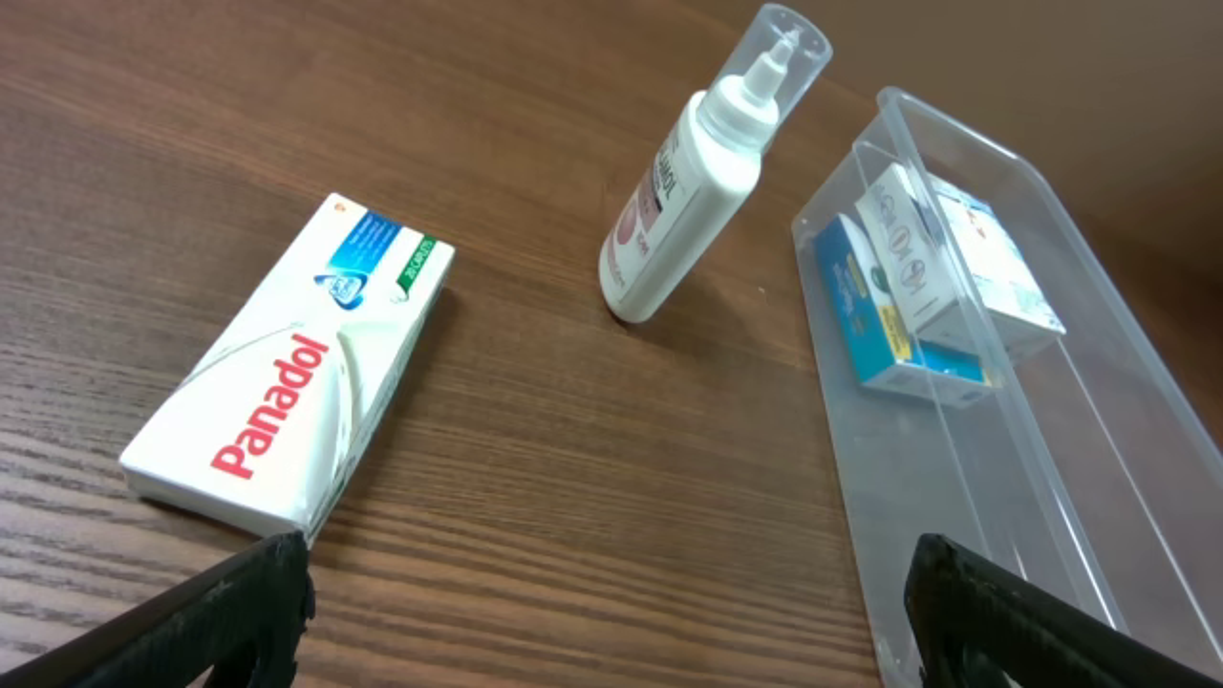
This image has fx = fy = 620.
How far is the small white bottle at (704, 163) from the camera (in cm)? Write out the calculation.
Actual size ≈ 3.9 cm
Edges: (667, 141), (750, 191)
Size in pixels = √((750 − 667)² + (191 − 141)²) = 97 px
Depth = focal length × actual size ÷ size in pixels = 620 × 3.9 ÷ 97 = 24.9 cm
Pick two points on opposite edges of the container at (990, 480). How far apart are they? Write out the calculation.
Actual size ≈ 16.0 cm
Edges: (829, 428), (1161, 361)
Size in pixels = √((1161 − 829)² + (428 − 361)²) = 339 px
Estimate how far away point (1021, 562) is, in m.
0.207
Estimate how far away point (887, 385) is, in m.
0.284
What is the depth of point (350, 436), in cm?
19.1
